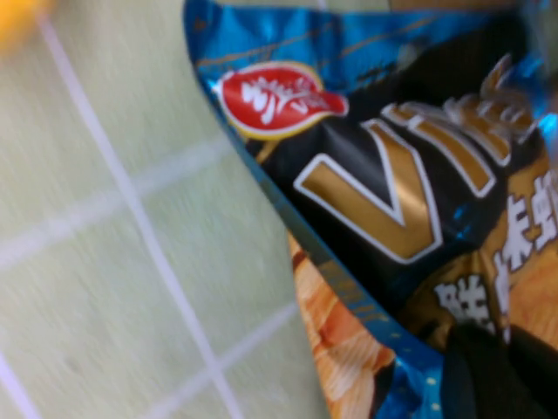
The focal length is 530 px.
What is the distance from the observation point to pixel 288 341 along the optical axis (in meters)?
0.15

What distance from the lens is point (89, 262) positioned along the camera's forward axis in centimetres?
11.8

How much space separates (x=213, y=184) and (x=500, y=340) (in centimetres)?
7.6

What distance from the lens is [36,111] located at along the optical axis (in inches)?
4.39

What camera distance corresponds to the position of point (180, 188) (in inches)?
5.16

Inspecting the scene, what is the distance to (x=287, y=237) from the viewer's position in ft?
0.49

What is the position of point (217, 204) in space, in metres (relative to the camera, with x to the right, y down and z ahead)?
(-0.016, -0.004, 0.137)

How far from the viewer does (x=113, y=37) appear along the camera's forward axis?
12.1 cm

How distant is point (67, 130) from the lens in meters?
0.12

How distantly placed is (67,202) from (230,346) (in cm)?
5.5

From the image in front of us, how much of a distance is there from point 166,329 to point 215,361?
0.02 meters

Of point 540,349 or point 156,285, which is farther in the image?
point 156,285

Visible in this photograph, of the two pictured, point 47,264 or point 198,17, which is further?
point 198,17

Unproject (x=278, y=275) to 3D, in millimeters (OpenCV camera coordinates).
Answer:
(0, 15, 149)

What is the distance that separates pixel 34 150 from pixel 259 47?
0.06m

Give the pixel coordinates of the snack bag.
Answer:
(384, 200)

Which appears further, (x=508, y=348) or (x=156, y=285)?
(x=156, y=285)

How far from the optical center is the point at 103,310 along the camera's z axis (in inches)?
4.72
